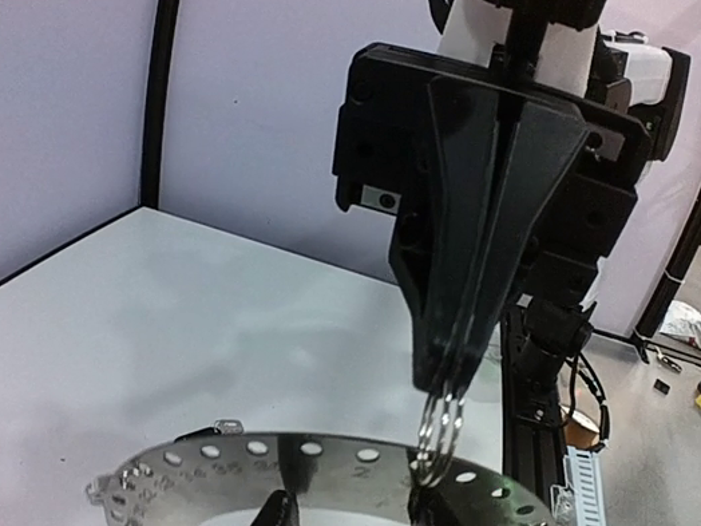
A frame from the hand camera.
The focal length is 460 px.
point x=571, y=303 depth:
0.15 m
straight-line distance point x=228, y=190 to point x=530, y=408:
0.65 m
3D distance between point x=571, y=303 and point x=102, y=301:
0.59 m
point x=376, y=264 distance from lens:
0.83 m
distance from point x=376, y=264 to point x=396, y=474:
0.74 m
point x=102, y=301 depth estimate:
0.56 m
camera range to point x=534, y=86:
0.13 m
